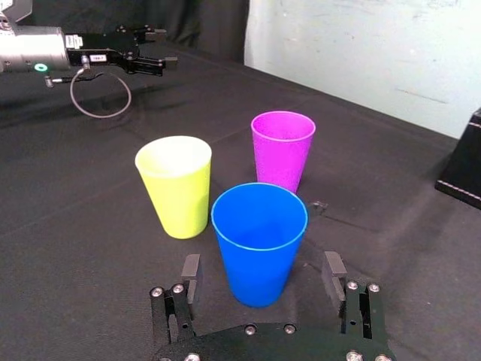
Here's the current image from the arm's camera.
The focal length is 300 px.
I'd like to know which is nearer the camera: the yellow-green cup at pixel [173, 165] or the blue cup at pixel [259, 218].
It looks like the blue cup is nearer.
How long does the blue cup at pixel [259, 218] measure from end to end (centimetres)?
I'd put the blue cup at pixel [259, 218] at 9 centimetres.
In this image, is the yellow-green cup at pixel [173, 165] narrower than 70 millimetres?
Yes
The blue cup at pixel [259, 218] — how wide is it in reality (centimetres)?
It measures about 6 centimetres.
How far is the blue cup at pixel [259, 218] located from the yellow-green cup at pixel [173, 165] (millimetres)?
Around 101 millimetres.
